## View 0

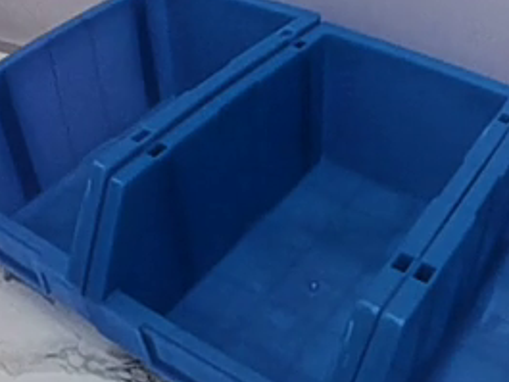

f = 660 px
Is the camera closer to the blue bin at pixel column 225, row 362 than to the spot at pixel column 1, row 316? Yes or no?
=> Yes.
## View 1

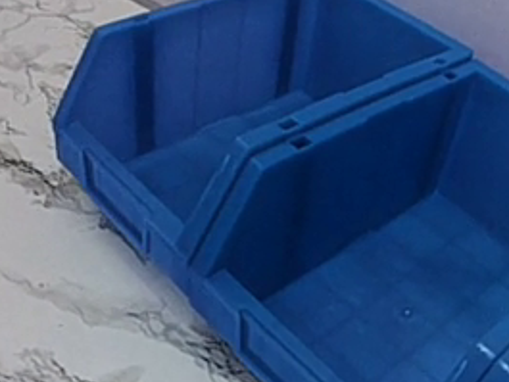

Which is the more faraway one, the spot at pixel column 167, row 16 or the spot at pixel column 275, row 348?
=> The spot at pixel column 167, row 16.
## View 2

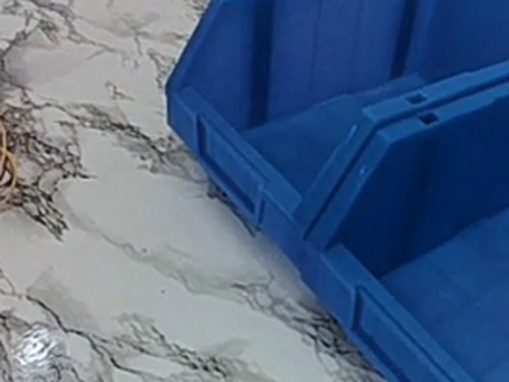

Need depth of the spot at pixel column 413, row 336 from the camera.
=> Around 0.293 m.
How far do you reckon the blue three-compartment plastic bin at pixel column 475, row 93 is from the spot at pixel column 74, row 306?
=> Around 0.251 m.
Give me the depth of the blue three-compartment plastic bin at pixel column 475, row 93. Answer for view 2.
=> Around 0.341 m.
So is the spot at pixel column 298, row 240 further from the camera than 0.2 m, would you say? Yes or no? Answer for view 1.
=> Yes.
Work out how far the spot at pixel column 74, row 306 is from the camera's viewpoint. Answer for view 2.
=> Around 0.366 m.
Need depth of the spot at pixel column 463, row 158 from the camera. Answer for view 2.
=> Around 0.357 m.
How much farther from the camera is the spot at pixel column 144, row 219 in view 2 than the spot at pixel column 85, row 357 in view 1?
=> 0.056 m.
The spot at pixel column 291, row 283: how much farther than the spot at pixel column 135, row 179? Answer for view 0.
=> Around 0.084 m.
